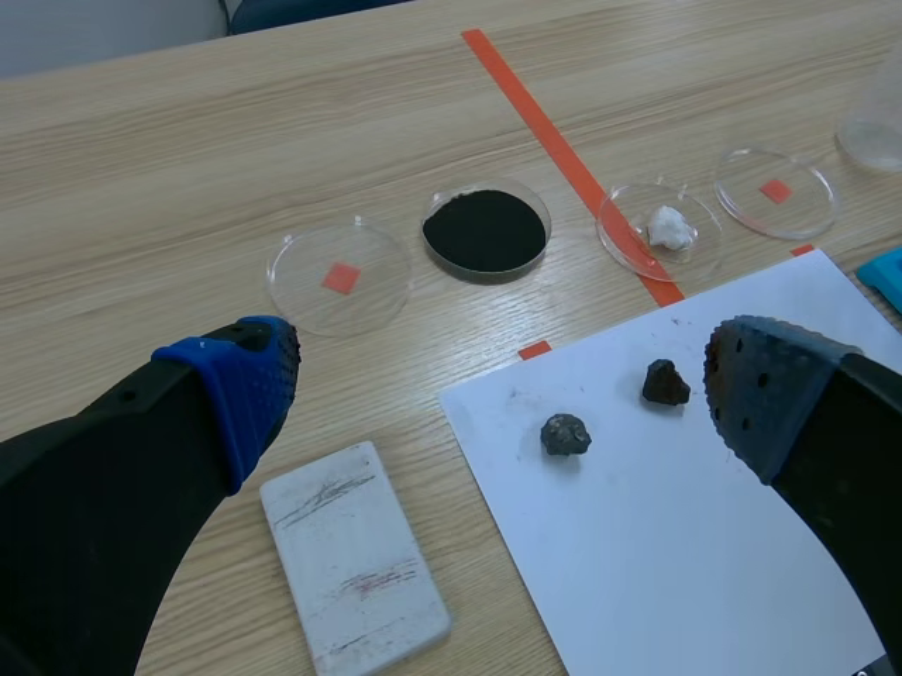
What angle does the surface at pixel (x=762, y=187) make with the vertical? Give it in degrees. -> 90 degrees
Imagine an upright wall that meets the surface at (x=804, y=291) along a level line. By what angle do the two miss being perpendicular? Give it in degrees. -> 0 degrees
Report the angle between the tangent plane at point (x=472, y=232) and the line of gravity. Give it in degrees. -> 88 degrees
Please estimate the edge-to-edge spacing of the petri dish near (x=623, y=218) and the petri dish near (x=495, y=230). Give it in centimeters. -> 3.2 cm
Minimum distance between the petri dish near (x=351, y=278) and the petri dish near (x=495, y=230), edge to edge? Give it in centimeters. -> 1.4 cm
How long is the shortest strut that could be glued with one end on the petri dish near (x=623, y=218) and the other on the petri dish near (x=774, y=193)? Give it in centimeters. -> 1.7 cm
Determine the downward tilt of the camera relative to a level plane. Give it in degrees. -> 59 degrees
